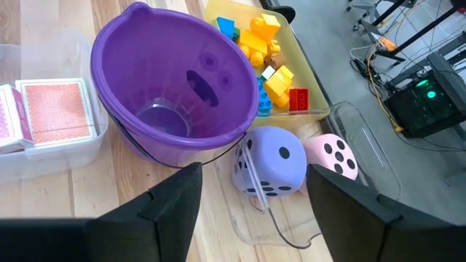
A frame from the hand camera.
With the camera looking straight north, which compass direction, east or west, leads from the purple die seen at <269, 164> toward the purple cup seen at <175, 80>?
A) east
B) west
B) west
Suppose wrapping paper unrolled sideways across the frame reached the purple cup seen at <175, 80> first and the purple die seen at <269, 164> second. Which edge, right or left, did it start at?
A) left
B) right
A) left
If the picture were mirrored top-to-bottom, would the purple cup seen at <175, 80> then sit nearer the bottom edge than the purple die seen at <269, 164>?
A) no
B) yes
B) yes
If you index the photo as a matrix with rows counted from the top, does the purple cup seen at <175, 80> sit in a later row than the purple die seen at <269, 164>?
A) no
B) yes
A) no
